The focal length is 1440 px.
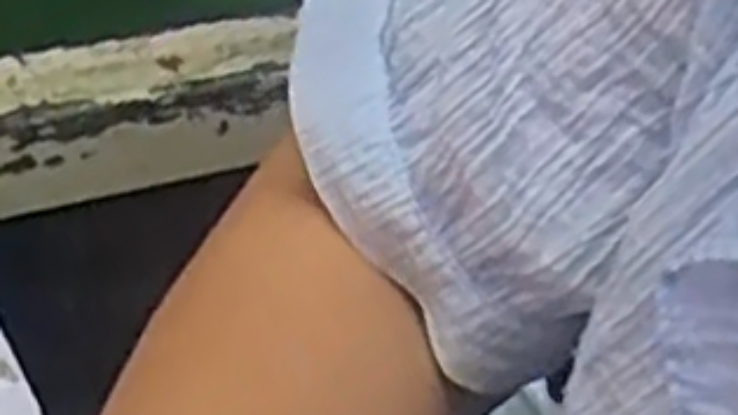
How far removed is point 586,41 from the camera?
0.31 meters

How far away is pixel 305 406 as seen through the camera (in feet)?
1.03

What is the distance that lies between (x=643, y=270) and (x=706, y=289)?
19 mm

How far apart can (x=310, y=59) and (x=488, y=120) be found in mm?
65

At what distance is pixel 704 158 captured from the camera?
0.27 meters

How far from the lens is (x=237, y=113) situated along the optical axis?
587mm

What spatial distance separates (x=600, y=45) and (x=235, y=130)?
0.30m

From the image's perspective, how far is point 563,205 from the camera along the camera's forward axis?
0.32m

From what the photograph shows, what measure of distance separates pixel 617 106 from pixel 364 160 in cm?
6.4

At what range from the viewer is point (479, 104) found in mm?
315

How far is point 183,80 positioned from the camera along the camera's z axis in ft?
1.87

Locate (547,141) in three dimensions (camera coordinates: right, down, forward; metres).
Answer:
(0.038, -0.014, 0.320)

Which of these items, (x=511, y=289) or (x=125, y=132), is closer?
(x=511, y=289)

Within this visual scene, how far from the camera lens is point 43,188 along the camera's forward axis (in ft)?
1.82

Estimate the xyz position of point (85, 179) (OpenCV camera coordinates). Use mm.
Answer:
(-113, -11, 564)

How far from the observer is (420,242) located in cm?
34.4

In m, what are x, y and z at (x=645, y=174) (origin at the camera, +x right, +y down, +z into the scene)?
(0.058, -0.007, 0.318)

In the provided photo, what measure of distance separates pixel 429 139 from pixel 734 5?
0.261ft

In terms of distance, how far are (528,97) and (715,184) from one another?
0.06m

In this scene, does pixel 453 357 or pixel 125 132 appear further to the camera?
pixel 125 132
